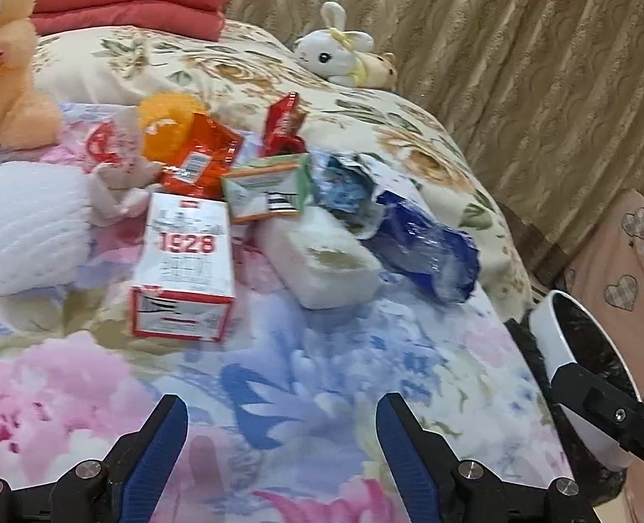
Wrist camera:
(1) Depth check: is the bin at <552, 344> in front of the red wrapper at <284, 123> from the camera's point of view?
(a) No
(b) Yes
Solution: b
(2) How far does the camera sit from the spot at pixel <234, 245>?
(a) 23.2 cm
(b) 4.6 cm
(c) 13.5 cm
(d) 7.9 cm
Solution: a
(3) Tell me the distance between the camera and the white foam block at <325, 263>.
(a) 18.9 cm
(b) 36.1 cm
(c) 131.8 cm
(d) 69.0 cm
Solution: a
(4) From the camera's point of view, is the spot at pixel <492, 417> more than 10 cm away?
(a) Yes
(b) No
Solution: a
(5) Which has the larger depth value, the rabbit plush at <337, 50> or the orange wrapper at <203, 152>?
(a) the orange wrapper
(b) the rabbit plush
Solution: b
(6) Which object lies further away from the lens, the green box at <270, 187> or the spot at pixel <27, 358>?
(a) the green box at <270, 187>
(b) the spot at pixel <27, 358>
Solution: a
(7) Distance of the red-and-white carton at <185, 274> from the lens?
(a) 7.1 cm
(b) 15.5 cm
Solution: b
